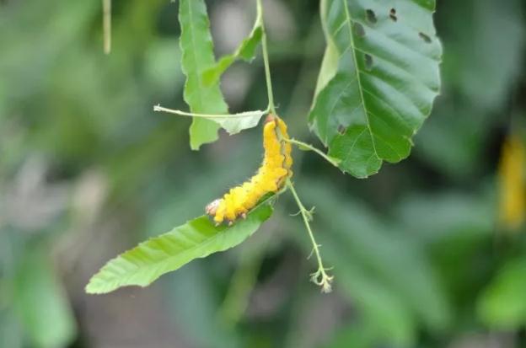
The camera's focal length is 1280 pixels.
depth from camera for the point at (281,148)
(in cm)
41.3cm
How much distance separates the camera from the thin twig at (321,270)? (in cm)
40.4cm
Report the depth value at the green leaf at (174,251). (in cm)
40.9cm
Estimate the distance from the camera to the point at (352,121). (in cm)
43.0cm
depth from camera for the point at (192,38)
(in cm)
42.7cm
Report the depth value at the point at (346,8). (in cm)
43.4cm
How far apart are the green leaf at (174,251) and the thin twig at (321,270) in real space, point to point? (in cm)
4.8cm
